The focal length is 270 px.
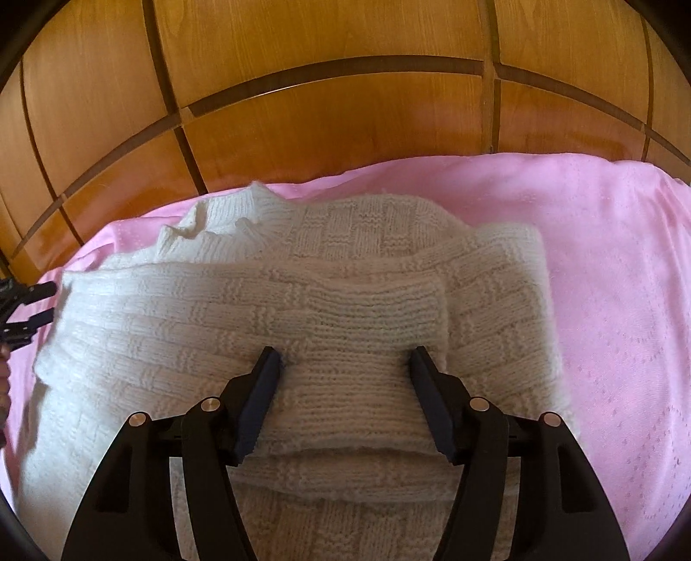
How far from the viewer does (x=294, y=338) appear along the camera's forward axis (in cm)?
11.4

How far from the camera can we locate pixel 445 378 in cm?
8.6

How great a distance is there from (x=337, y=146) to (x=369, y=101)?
0.217ft

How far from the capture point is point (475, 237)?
0.13m

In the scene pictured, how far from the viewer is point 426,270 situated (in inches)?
5.22

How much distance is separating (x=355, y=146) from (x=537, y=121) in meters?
0.24

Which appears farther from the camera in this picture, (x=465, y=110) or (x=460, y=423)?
(x=465, y=110)

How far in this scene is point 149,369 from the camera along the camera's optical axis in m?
0.11

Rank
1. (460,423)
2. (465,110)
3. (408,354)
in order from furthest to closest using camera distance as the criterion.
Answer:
(465,110) → (408,354) → (460,423)

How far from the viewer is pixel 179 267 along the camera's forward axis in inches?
5.61

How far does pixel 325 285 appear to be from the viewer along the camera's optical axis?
0.12m

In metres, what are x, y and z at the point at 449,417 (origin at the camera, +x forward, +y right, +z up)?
(0.069, 0.032, -0.040)

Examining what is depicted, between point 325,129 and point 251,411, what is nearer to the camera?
point 251,411

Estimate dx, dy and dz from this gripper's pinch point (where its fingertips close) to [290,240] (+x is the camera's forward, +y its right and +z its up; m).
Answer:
(0.040, -0.037, 0.066)

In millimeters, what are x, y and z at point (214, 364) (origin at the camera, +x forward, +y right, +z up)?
(110, -62, -37)

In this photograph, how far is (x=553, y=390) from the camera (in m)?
0.08

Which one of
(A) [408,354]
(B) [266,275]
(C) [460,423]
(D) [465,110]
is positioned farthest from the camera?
(D) [465,110]

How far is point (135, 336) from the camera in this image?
4.67 inches

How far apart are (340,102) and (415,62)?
0.319ft

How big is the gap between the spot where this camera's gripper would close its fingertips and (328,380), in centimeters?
2.8

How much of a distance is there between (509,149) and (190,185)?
43.5 cm

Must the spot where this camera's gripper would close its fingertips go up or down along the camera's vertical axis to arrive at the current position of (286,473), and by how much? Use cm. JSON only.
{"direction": "down", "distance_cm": 3.6}

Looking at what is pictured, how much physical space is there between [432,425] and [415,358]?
2.9cm

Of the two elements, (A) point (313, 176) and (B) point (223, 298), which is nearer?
(B) point (223, 298)

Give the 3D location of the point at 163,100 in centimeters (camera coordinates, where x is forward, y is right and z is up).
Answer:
(21.5, -23.3, 23.7)

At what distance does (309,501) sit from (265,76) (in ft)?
1.15

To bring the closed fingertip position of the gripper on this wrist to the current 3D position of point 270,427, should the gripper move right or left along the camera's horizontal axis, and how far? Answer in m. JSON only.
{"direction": "left", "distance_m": 0.031}
